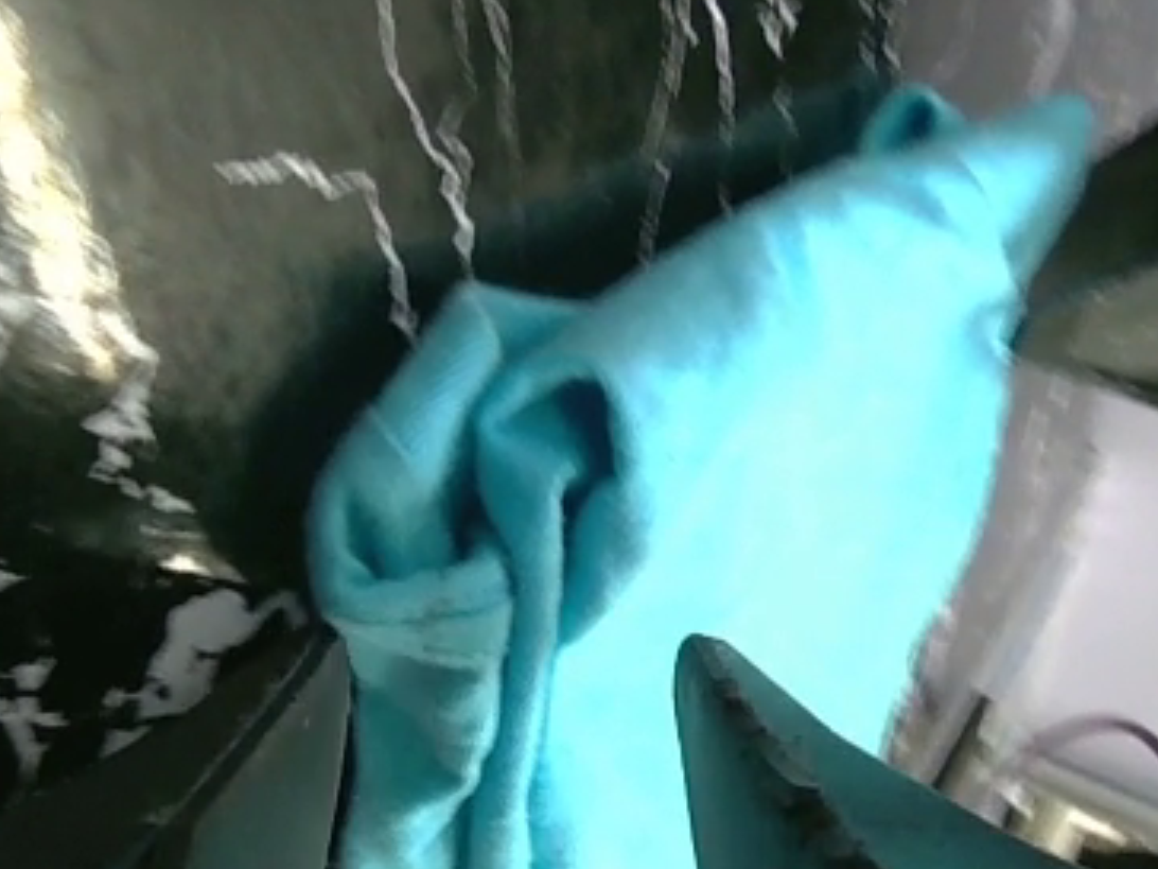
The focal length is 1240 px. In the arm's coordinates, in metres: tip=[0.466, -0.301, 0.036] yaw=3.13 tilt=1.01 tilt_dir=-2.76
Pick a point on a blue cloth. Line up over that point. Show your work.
Blue cloth: pixel (742, 447)
Spot straight below the gripper: (501, 650)
Error right in the image ≈ 0.054 m
Error up in the image ≈ 0.006 m
Image right, in the arm's axes = (cos(yaw), sin(yaw)) = (cos(3.13), sin(3.13)) = (-1.000, 0.012)
Image up, in the arm's axes = (-sin(yaw), cos(yaw)) = (-0.012, -1.000)
Move = error right × image right + error up × image up = 0.054 × (-1.000, 0.012) + 0.006 × (-0.012, -1.000) = (-0.054, -0.005) m
Goal = tip + move = (0.466, -0.301) + (-0.054, -0.005) = (0.412, -0.306) m
Length of the move = √((-0.054)² + (-0.005)²) = 0.054 m
Lined up before moving (within 0.02 m)? 0.054 ≥ 0.02, so no
